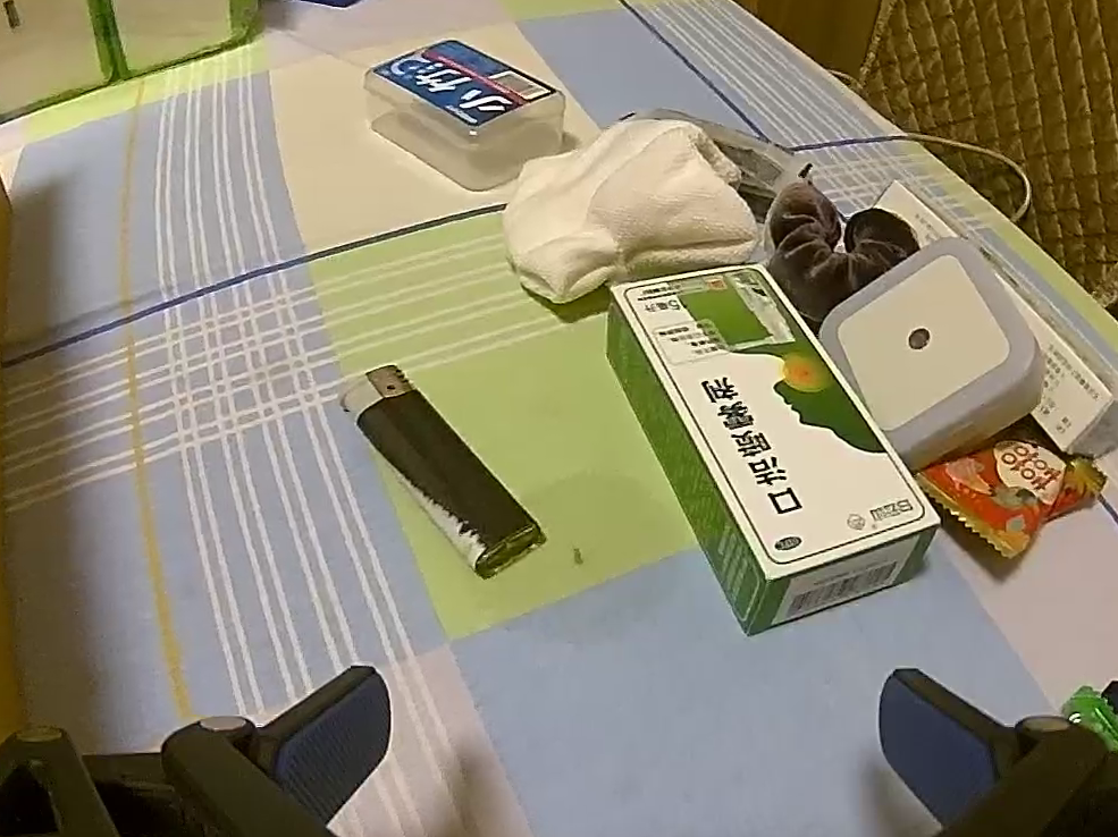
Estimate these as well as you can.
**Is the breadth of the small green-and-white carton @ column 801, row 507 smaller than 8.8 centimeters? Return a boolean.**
True

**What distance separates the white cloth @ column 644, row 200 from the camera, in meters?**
0.271 meters.

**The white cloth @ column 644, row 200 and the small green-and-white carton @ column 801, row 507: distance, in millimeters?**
119 millimeters.

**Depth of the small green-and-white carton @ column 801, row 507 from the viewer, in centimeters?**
22.0 centimeters.

